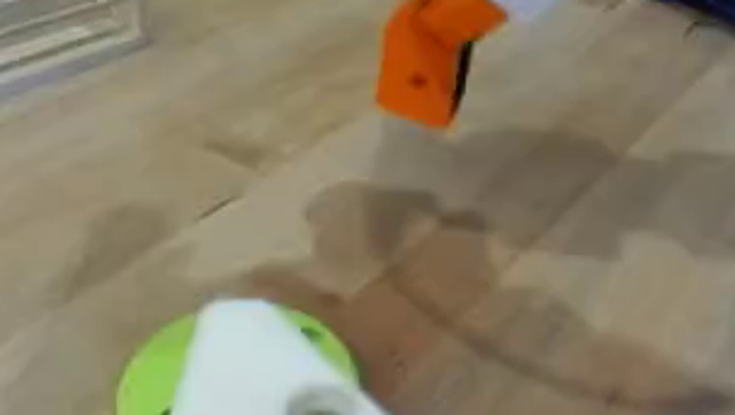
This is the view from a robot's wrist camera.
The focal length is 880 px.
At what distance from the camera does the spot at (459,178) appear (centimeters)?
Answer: 47.8 cm
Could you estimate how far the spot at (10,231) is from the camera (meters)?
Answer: 0.426 m
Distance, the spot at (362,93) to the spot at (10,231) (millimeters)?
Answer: 214 mm
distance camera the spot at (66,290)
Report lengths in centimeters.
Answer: 39.8 cm
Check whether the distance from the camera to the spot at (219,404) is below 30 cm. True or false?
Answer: true
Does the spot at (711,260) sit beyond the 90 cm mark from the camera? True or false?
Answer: false
